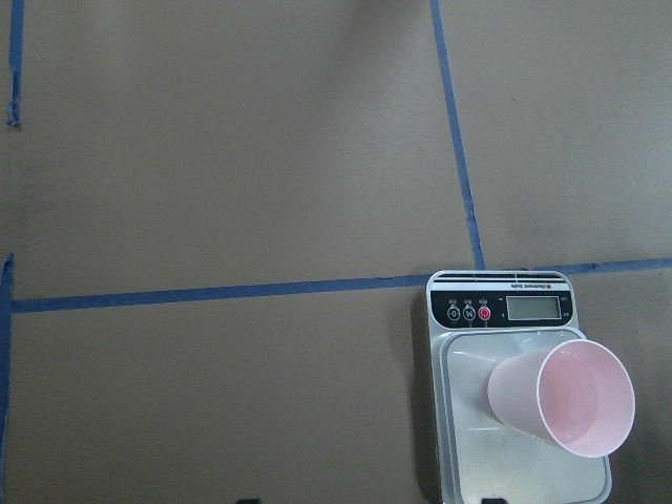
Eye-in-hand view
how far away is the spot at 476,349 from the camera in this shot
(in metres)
0.413 m.

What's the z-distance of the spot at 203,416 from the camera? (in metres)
0.381 m.

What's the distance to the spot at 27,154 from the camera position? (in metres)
0.395 m.

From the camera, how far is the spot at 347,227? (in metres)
0.443 m.

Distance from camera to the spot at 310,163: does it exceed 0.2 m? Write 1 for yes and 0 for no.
1

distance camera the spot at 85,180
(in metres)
0.401 m.

